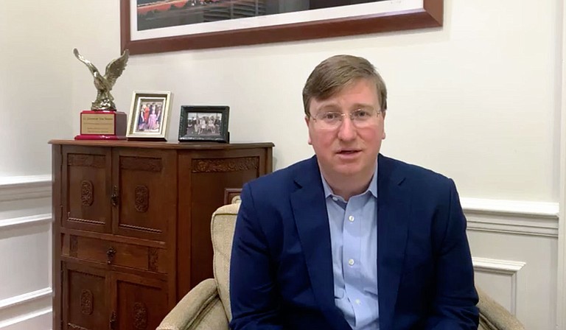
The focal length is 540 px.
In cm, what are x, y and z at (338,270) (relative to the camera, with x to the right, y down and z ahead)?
(15, 28, 141)

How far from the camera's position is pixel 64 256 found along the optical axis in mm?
2357

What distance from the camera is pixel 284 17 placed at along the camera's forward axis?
2277 mm

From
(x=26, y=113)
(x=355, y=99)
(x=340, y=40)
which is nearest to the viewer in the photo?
(x=355, y=99)

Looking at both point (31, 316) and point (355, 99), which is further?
point (31, 316)

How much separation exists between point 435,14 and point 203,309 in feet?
4.32

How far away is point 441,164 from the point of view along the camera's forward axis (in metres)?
2.00

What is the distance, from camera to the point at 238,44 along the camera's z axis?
240cm

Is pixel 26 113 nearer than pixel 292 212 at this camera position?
No

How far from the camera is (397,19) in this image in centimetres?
203

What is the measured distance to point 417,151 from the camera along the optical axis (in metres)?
2.05

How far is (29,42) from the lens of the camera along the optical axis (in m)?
2.81

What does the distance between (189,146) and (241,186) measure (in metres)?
0.32

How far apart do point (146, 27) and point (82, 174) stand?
2.76ft

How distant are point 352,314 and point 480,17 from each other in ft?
3.83

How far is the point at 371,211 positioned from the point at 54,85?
2185 millimetres

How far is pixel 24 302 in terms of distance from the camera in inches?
110

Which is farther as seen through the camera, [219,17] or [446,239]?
[219,17]

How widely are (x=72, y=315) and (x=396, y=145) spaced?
1580 mm

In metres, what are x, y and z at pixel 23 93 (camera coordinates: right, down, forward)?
(-1.35, -0.37, 2.79)

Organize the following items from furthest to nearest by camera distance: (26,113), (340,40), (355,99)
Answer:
(26,113) > (340,40) > (355,99)

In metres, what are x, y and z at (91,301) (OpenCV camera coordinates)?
(-0.81, 0.58, 2.28)

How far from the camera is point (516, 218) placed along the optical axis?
186 cm
